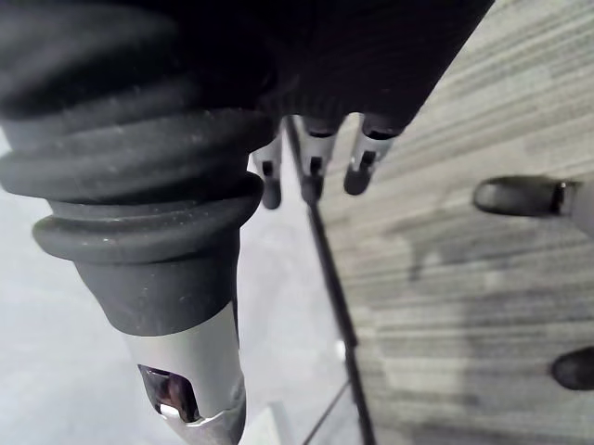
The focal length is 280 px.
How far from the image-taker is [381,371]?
65.8 centimetres

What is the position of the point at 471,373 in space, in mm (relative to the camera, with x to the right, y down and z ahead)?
(355, 272, 553)

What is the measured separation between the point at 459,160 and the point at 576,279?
0.263m

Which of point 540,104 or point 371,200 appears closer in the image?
point 540,104

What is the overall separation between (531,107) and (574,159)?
10.5 centimetres

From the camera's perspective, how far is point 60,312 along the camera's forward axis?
25.9 cm

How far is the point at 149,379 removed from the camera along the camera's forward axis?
2.56 inches

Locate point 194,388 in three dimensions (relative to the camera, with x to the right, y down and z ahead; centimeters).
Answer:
(-2.3, 3.7, 6.7)

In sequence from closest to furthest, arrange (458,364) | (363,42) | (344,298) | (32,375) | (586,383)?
(363,42) → (32,375) → (586,383) → (458,364) → (344,298)

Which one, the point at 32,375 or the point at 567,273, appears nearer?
the point at 32,375

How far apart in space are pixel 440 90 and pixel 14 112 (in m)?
0.617

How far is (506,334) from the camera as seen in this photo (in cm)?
51.1

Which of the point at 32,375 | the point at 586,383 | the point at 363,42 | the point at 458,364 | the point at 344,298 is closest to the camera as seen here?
the point at 363,42

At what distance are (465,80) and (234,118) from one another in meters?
0.595

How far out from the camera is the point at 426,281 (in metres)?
0.576

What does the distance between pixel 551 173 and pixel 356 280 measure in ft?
1.295

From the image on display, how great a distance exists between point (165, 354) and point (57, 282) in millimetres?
276

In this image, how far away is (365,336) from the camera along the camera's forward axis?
2.200 feet

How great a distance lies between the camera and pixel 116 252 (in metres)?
0.049

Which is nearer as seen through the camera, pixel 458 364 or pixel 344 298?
pixel 458 364

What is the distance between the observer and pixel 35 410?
0.757 feet

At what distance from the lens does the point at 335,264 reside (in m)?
0.688

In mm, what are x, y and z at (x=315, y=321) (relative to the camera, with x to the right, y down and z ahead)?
(54, 183, 594)
